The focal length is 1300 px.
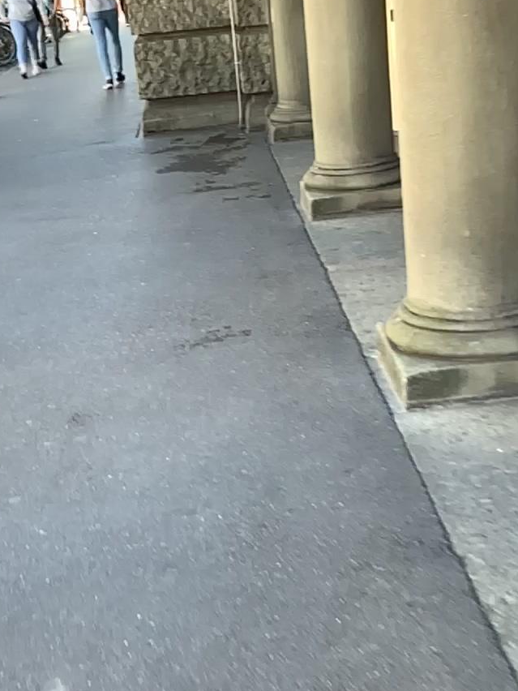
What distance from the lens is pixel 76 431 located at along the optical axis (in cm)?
403

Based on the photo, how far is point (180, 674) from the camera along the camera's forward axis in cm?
256

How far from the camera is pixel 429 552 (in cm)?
295

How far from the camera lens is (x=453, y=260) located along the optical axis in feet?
12.7

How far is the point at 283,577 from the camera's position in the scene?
9.59ft

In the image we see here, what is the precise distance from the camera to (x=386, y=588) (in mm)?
2809

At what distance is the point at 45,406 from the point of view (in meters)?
4.29
